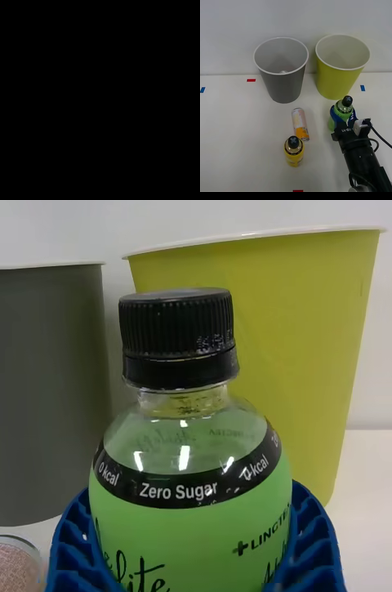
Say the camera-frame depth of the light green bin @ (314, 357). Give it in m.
0.214 meters
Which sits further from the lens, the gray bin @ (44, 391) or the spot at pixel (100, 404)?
The spot at pixel (100, 404)
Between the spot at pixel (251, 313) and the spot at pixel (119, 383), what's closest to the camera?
The spot at pixel (251, 313)
